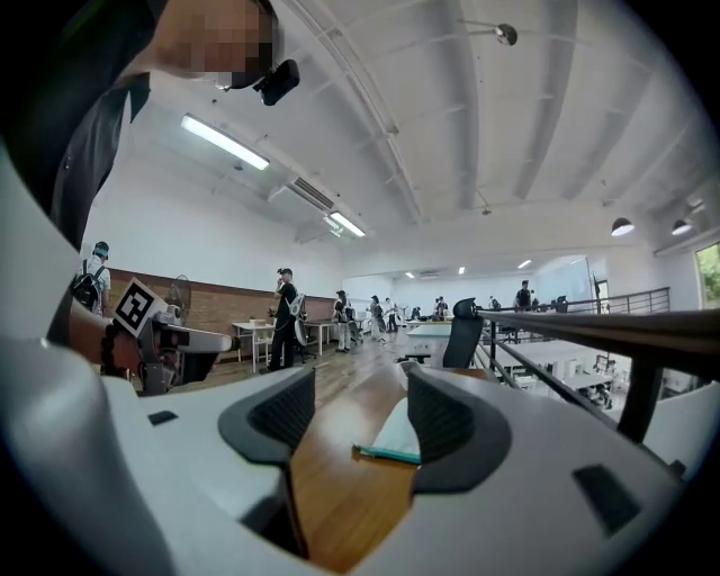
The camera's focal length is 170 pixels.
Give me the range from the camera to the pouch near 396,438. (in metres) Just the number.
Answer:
0.30
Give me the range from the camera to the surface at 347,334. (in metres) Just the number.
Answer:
4.13
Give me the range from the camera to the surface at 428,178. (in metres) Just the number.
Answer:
2.83
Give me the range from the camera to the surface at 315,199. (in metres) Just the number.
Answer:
2.45
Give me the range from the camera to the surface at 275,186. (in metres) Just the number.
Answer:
2.40
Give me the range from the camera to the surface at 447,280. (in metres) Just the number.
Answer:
5.19
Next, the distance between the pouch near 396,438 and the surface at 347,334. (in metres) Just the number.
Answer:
3.96
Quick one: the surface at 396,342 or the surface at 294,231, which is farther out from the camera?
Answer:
surface at 396,342
